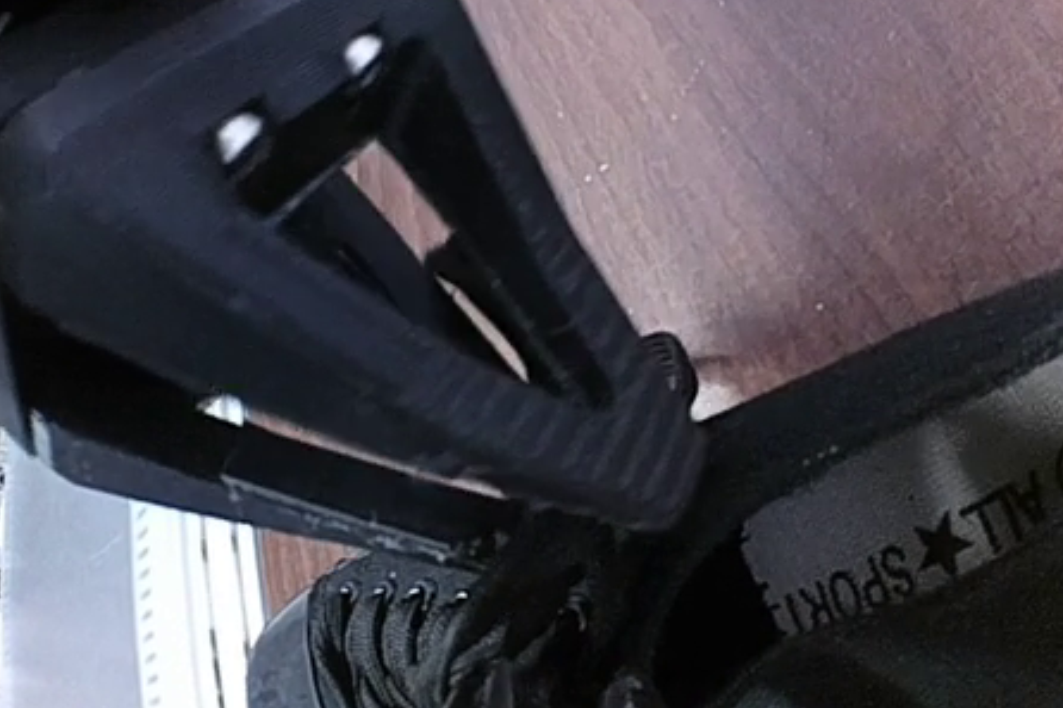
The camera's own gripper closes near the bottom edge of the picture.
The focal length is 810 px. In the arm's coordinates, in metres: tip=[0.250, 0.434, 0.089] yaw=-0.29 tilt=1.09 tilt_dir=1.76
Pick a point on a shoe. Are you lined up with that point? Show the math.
Shoe: pixel (966, 532)
Going straight down, the gripper lands at: (700, 683)
Gap right in the image ≈ 0.041 m
Gap up in the image ≈ 0.019 m
Image right, in the arm's axes = (cos(yaw), sin(yaw)) = (cos(-0.29), sin(-0.29)) = (0.958, -0.286)
Image up, in the arm's axes = (-sin(yaw), cos(yaw)) = (0.286, 0.958)
Move = gap right · image right + gap up · image up = 0.041 · (0.958, -0.286) + 0.019 · (0.286, 0.958) = (0.045, 0.006) m
New position = tip + move = (0.250, 0.434) + (0.045, 0.006) = (0.295, 0.440) m
Distance to move = √(0.045² + 0.006²) = 0.045 m
Lined up (within 0.02 m)? 0.045 ≥ 0.02, so no
